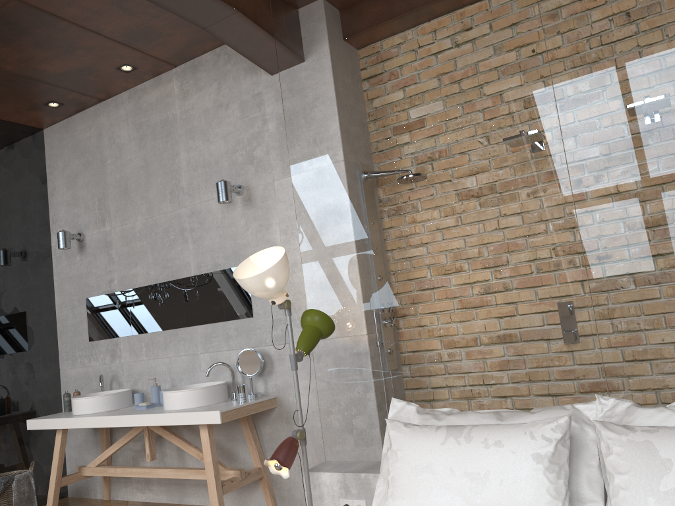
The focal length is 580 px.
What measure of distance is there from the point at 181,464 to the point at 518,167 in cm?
336

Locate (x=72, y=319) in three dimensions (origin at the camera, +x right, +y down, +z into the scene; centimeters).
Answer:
(-236, 59, 520)

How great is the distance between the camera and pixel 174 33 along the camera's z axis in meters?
4.14

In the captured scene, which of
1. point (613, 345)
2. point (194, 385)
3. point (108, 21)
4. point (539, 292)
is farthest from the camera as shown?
point (194, 385)

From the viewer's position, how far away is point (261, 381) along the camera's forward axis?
4.07 metres

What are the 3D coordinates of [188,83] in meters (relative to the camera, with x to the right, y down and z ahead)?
(-1.16, -1.32, 4.56)

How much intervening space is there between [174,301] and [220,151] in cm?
121

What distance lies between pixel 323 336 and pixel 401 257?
549 millimetres

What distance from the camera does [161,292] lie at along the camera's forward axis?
461cm

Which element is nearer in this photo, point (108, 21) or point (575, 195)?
point (575, 195)

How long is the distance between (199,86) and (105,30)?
77cm

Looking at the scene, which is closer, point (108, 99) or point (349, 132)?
point (349, 132)

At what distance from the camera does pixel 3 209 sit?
508 cm

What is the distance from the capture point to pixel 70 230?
5262mm

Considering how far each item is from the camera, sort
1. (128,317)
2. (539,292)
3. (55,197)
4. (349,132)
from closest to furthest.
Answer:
(539,292)
(349,132)
(128,317)
(55,197)

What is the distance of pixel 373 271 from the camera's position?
2.94 m

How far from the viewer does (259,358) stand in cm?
397

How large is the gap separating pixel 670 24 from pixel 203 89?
3210mm

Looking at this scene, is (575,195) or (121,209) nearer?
(575,195)

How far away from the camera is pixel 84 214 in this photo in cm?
516

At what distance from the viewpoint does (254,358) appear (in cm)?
399

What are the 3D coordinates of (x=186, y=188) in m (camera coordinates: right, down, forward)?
(-1.17, -0.50, 4.53)

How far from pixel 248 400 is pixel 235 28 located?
235cm
